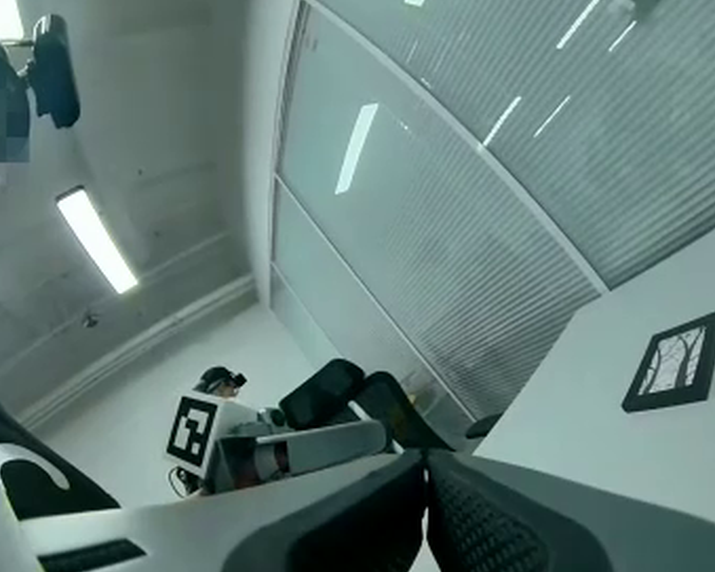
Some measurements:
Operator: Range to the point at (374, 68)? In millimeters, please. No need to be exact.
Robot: About 1048 mm
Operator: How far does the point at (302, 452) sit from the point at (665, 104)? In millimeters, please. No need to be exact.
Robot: About 891 mm
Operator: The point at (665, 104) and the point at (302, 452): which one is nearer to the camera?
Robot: The point at (302, 452)
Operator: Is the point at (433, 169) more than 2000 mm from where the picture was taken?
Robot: No
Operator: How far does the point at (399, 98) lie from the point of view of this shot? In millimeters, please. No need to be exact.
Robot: About 1030 mm
